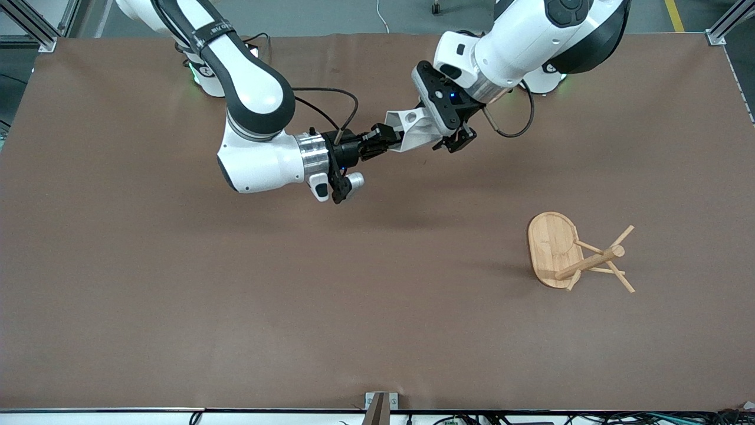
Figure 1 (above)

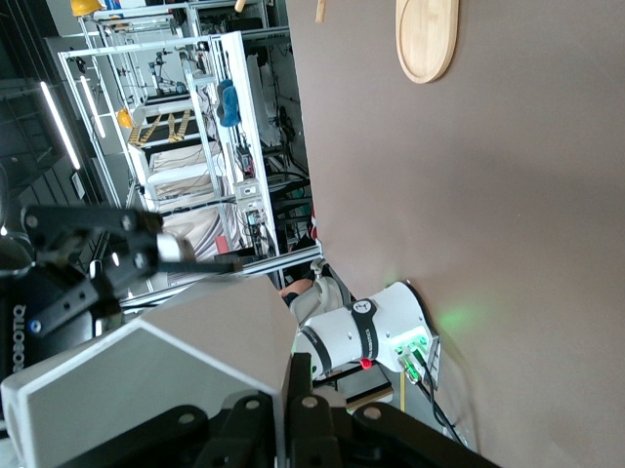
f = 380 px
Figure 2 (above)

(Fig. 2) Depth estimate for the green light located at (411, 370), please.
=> 0.784 m
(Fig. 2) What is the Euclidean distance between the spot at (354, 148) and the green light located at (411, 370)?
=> 0.534 m
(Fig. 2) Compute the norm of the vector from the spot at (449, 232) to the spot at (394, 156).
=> 0.206 m
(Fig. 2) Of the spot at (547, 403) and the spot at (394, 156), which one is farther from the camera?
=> The spot at (394, 156)
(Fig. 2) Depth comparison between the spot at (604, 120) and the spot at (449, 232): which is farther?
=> The spot at (449, 232)
